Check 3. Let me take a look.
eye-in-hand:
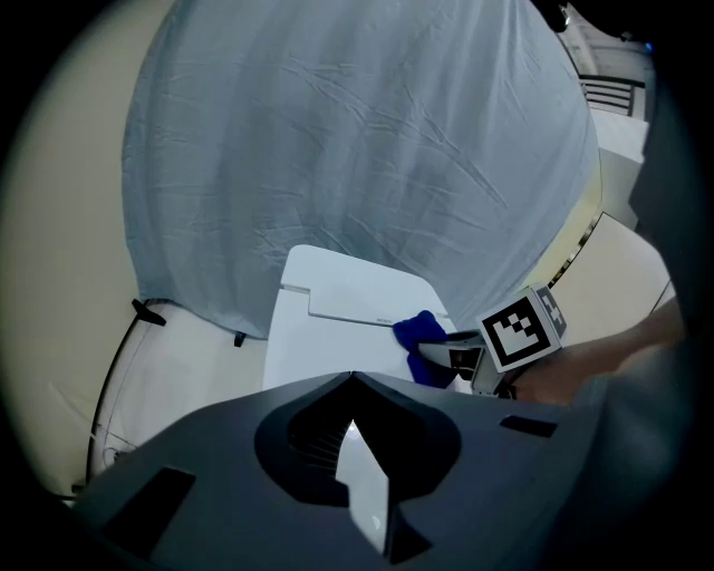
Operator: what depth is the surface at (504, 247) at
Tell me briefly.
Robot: The camera is 23.8in from the surface at (504, 247).
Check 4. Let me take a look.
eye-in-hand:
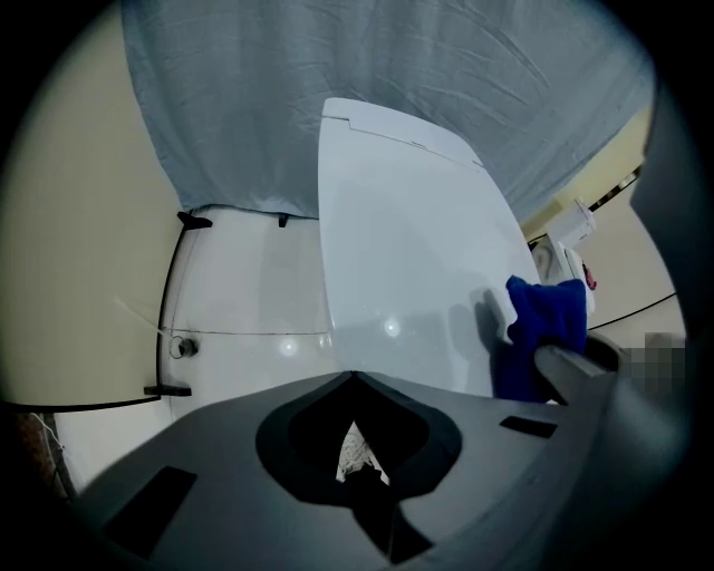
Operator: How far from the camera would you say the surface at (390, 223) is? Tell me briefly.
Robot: Roughly 6.6in.
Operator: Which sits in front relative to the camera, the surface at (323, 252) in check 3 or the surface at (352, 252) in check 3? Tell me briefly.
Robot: The surface at (323, 252) in check 3, it seems.
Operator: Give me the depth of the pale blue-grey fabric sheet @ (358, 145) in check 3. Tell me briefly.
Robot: 13.3in.
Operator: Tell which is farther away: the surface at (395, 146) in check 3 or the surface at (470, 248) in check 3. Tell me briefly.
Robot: The surface at (470, 248) in check 3 is the more distant one.
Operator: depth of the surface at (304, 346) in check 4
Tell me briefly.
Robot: The depth is 21.4in.
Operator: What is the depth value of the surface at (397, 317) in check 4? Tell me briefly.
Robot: About 5.7in from the camera.
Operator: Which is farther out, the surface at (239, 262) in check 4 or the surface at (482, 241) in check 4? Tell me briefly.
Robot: I'd go with the surface at (239, 262) in check 4.
